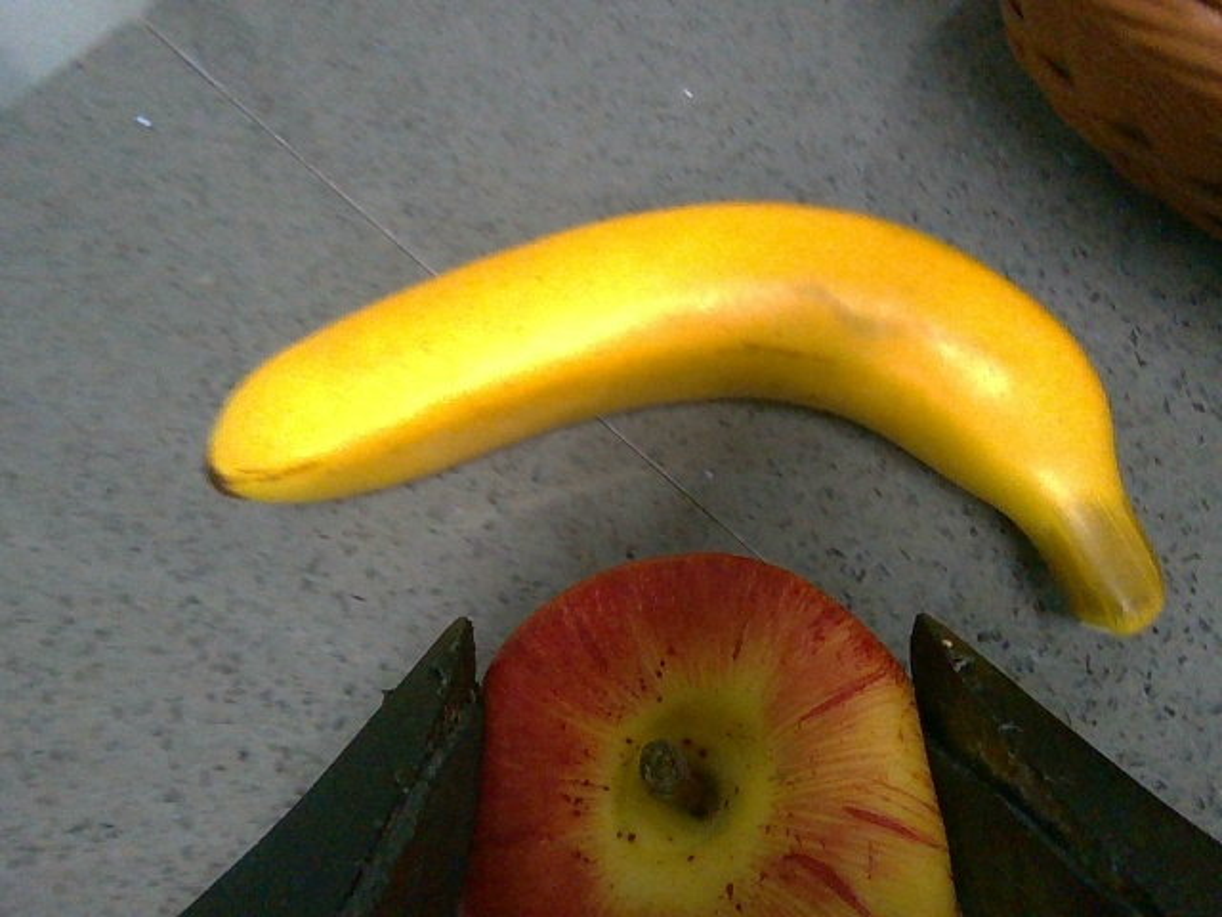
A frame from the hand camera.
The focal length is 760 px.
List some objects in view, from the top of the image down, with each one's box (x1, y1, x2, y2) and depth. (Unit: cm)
brown wicker basket: [1002, 0, 1222, 237], 14.1 cm
yellow banana: [208, 203, 1163, 632], 14.0 cm

